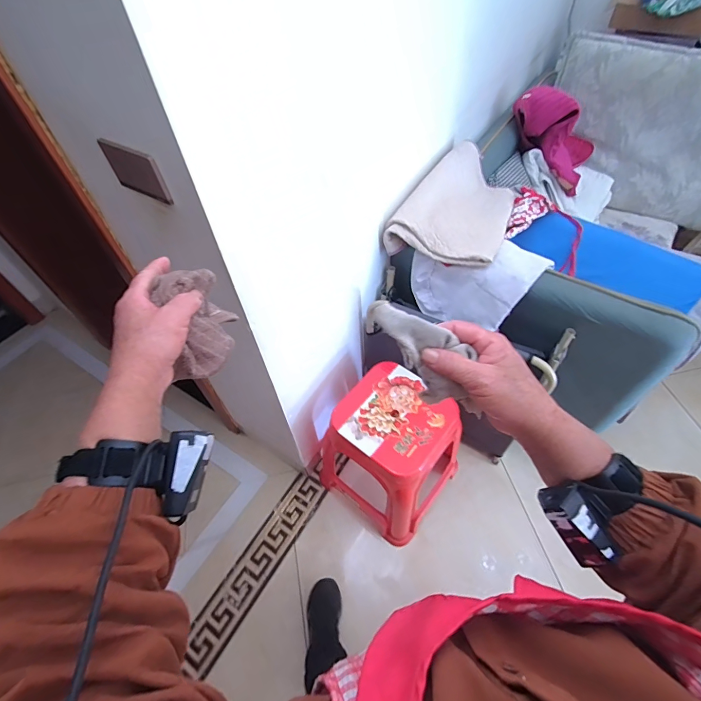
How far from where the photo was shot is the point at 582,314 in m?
0.973

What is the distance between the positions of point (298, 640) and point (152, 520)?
3.734ft

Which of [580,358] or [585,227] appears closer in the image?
[580,358]

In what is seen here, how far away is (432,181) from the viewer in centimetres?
113.1

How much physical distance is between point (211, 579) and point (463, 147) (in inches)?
63.97

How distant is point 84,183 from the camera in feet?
2.334

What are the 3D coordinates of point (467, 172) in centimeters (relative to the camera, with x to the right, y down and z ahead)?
(37.4, -56.9, 121.7)

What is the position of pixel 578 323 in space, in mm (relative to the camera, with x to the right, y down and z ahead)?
(593, -71, 990)

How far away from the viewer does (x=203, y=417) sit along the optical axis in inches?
60.07

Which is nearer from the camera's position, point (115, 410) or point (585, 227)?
point (115, 410)

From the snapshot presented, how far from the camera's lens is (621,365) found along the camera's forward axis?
1.003 meters

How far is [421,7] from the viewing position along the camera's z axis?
31.93 inches

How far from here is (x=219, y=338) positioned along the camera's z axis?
1.392 ft

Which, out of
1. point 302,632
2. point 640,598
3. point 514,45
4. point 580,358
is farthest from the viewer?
point 514,45

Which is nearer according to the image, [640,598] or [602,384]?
[640,598]

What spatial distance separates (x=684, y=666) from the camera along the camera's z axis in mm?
239

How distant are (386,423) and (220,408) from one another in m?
0.681

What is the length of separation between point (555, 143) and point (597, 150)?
0.363 m

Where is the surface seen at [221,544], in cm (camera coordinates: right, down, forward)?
(-44.0, 66.1, 129.6)

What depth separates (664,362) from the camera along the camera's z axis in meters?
0.966

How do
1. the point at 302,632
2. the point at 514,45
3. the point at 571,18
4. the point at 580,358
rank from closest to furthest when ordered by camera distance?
the point at 580,358
the point at 302,632
the point at 514,45
the point at 571,18

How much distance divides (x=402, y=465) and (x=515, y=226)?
0.799 meters

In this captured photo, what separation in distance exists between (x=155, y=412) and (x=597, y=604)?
1.230ft
